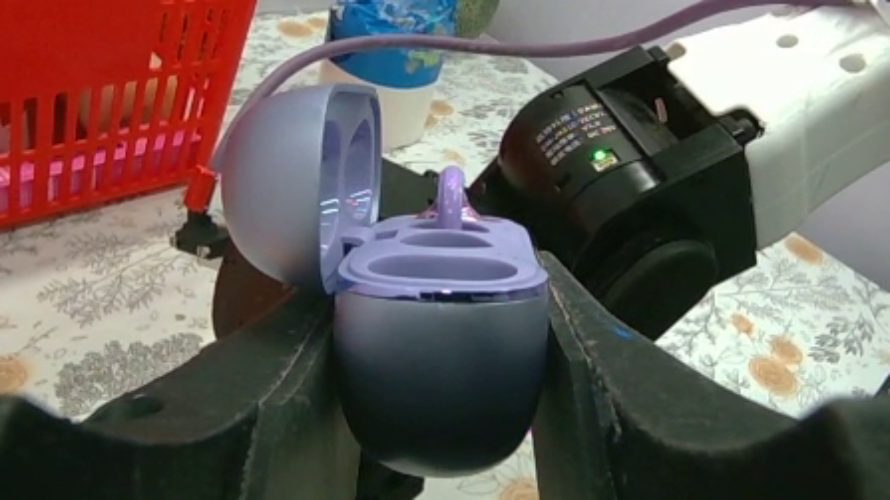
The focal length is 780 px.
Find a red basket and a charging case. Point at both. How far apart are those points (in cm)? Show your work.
Red basket: at (42, 22), depth ≈ 43.8 cm
Charging case: at (441, 291), depth ≈ 8.9 cm
Gap across the image ≈ 25.0 cm
Depth gap = 43.8 - 8.9 = 34.9 cm
Straight-line distance = √(gap across the image² + depth gap²) = √(25.0² + 34.9²) = 42.9 cm
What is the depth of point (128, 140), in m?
0.54
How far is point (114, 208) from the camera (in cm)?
56.9
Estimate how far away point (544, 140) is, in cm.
25.9
